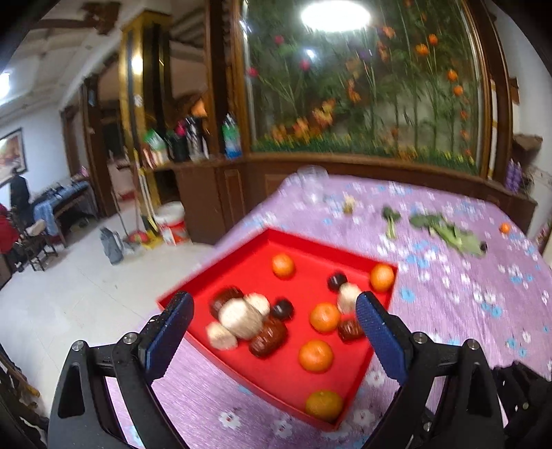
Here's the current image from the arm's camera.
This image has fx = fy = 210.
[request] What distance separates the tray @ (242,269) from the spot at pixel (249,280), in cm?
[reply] 2.7 centimeters
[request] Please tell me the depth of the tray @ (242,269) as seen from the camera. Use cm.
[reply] 32.1 centimeters
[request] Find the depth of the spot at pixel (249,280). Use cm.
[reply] 30.1 centimeters
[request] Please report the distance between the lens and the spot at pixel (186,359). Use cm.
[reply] 19.0 centimeters
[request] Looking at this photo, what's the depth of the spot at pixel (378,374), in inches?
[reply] 6.4 inches
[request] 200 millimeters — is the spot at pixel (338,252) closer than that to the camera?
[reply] nope
